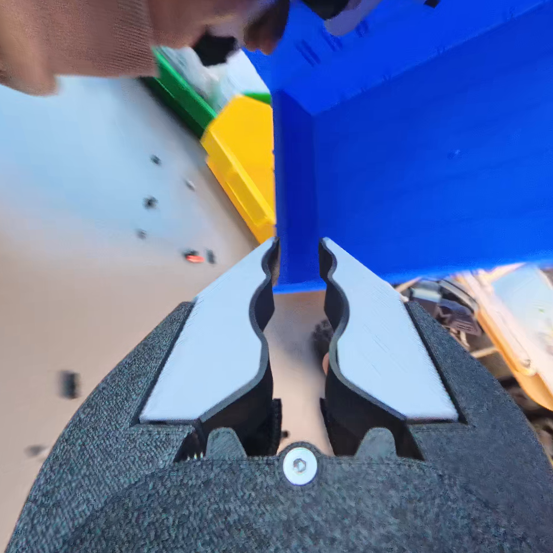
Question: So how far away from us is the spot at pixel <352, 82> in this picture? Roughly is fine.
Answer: I'd say 27 cm.

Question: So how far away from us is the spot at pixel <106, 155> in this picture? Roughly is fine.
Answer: I'd say 33 cm.

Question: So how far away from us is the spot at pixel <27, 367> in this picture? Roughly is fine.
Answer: I'd say 21 cm.

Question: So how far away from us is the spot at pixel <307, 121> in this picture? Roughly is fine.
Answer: I'd say 30 cm.

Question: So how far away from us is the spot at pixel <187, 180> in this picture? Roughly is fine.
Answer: I'd say 39 cm.

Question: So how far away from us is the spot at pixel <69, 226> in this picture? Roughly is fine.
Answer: I'd say 27 cm.

